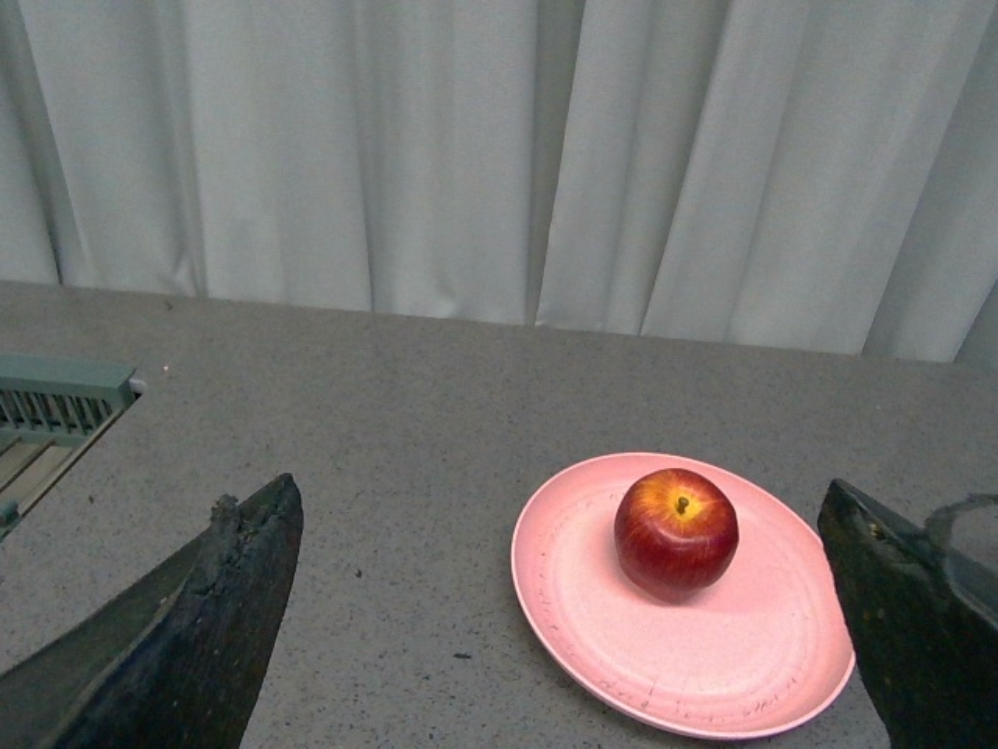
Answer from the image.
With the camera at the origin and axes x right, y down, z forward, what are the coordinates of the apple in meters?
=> (0.114, 0.087, 0.394)
